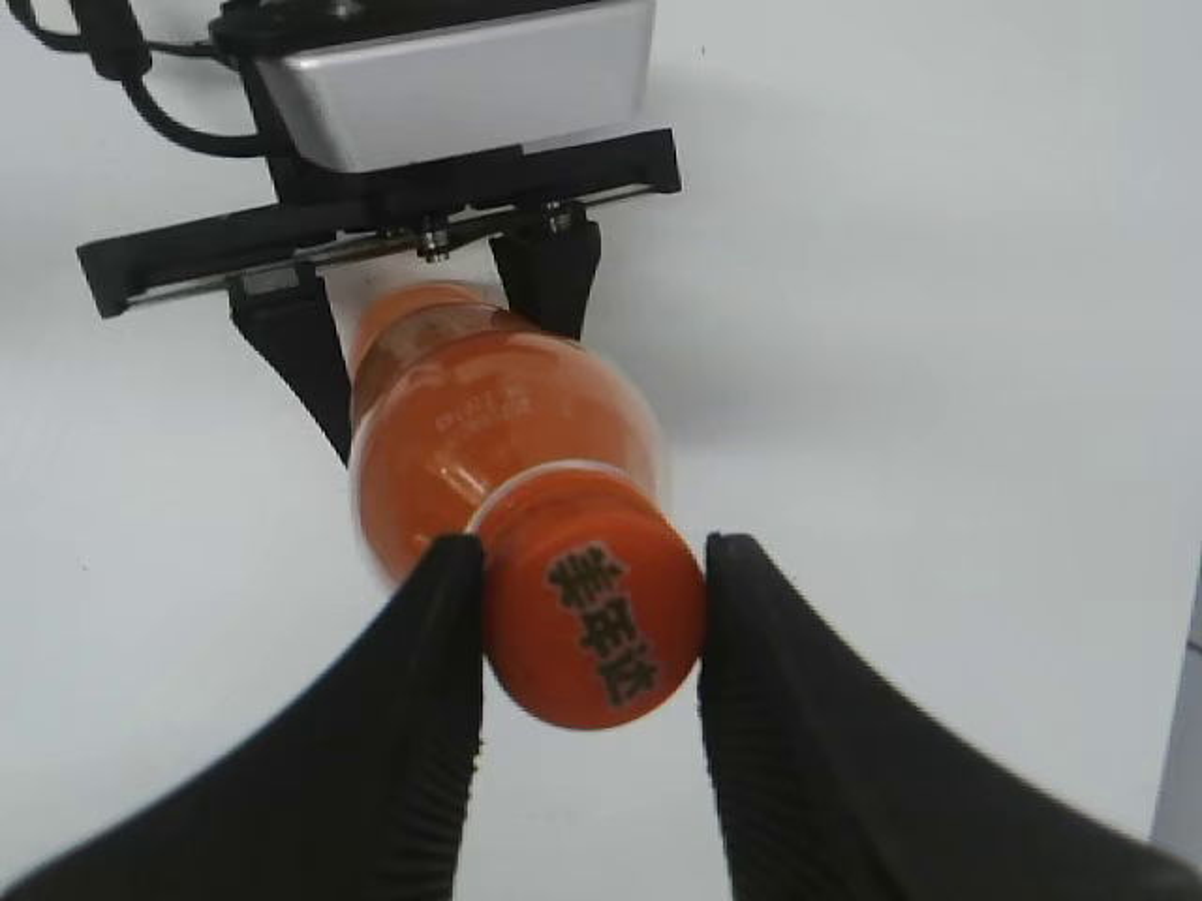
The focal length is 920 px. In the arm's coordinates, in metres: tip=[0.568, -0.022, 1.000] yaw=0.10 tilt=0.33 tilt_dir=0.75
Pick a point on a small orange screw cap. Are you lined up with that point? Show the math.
Small orange screw cap: pixel (598, 626)
Spot straight below the gripper: (597, 609)
Offset right in the image ≈ -0.003 m
Offset up in the image ≈ 0.005 m
Image right, in the arm's axes = (cos(yaw), sin(yaw)) = (cos(0.10), sin(0.10)) = (0.995, 0.100)
Image up, in the arm's axes = (-sin(yaw), cos(yaw)) = (-0.100, 0.995)
Move = offset right × image right + offset up × image up = -0.003 × (0.995, 0.100) + 0.005 × (-0.100, 0.995) = (-0.003, 0.005) m
Target = tip + move = (0.568, -0.022) + (-0.003, 0.005) = (0.565, -0.017) m
Length of the move = √((-0.003)² + 0.005²) = 0.006 m
Lined up (within 0.02 m)? 0.006 < 0.02, so yes
